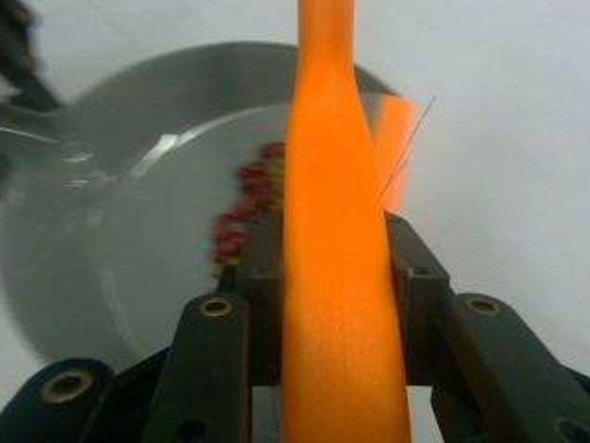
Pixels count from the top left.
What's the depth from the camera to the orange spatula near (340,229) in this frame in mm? 87 mm
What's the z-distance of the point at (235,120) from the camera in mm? 222 mm
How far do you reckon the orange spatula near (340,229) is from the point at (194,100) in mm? 167 mm
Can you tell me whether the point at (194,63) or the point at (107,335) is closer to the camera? the point at (107,335)
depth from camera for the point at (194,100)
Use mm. 223 mm
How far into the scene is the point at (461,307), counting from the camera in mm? 72 mm
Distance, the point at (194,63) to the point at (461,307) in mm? 187 mm
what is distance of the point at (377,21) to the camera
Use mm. 252 mm
